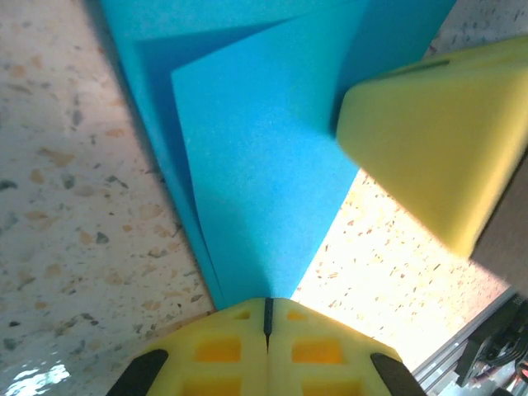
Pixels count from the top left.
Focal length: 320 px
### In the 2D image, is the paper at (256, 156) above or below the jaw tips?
Above

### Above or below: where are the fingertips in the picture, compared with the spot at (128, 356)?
Above

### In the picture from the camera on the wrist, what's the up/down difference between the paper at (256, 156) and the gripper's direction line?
Up by 4.9 cm

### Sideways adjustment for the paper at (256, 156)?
Left by 0.3 cm

